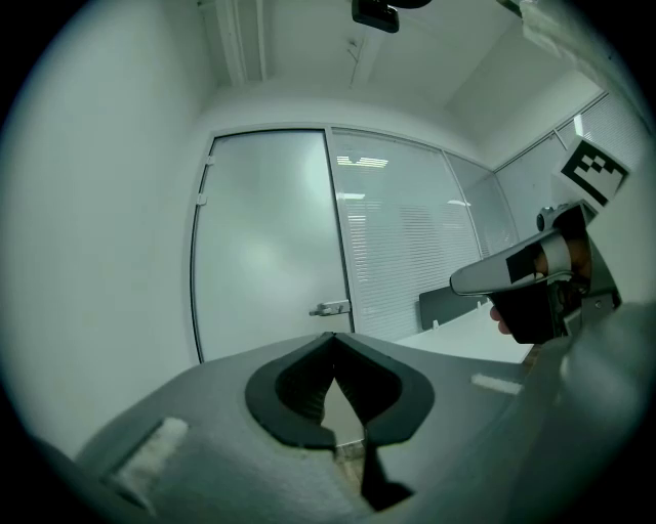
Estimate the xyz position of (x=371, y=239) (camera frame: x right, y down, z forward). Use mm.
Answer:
(251, -117, 902)

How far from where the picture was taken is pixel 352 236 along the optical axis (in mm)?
883

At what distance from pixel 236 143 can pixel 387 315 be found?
159.2 centimetres

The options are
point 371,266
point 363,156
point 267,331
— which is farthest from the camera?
point 363,156

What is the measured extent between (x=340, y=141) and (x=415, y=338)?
146.4 centimetres

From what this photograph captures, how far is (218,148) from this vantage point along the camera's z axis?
0.87 meters

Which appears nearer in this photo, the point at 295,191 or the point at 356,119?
the point at 295,191

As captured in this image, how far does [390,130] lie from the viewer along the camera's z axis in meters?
1.18

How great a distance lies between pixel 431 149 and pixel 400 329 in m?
1.76

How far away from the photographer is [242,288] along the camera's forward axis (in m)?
0.72

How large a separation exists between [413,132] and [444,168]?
1.678 feet

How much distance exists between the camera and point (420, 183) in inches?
42.70

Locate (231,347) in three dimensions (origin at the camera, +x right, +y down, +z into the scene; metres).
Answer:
(-0.501, 0.449, 0.647)

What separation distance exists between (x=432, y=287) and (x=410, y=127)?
5.539 feet

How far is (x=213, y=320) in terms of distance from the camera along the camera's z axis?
0.66 m

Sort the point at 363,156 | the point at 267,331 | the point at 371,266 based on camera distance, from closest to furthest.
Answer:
the point at 267,331 < the point at 371,266 < the point at 363,156

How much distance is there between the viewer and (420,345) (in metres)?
0.67

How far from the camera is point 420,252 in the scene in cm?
94.8

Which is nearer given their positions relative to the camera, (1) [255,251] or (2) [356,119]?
(1) [255,251]

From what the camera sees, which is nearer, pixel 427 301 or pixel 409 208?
pixel 427 301

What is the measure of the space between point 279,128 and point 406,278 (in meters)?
1.45

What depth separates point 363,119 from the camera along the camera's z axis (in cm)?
115.4

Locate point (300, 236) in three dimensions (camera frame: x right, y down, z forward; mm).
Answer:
(-158, -126, 839)
